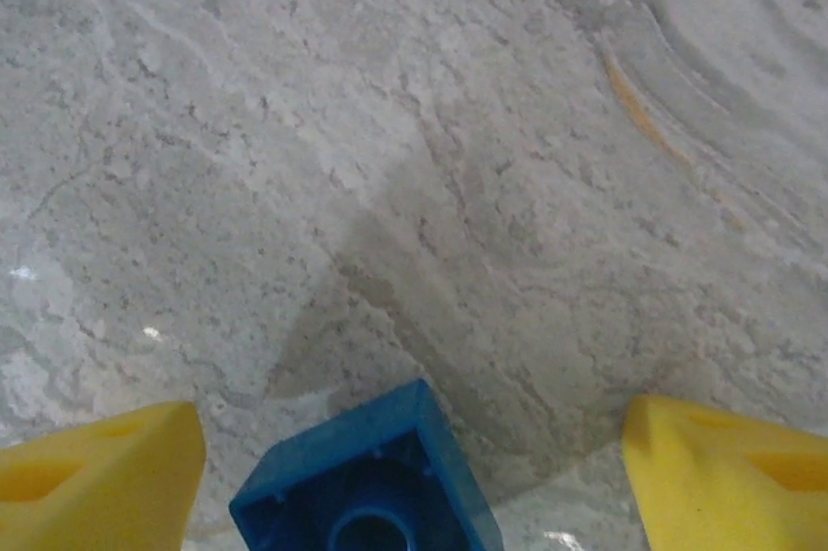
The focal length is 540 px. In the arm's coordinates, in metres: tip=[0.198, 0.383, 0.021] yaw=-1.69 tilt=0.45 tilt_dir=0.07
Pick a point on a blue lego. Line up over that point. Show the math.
Blue lego: at (376, 478)
Where the gripper would land: (413, 424)
Gap right in the picture ≈ -0.004 m
Gap up in the picture ≈ -0.002 m
Picture right, in the arm's axes = (cos(yaw), sin(yaw)) = (cos(-1.69), sin(-1.69)) = (-0.119, -0.993)
Picture up, in the arm's axes = (-sin(yaw), cos(yaw)) = (0.993, -0.119)
Move = gap right × picture right + gap up × picture up = -0.004 × (-0.119, -0.993) + (-0.002) × (0.993, -0.119) = (-0.002, 0.004) m
Target = tip + move = (0.198, 0.383) + (-0.002, 0.004) = (0.196, 0.387) m
Length of the move = √((-0.002)² + 0.004²) = 0.004 m
Lined up already (within 0.02 m)? 0.004 < 0.02, so yes
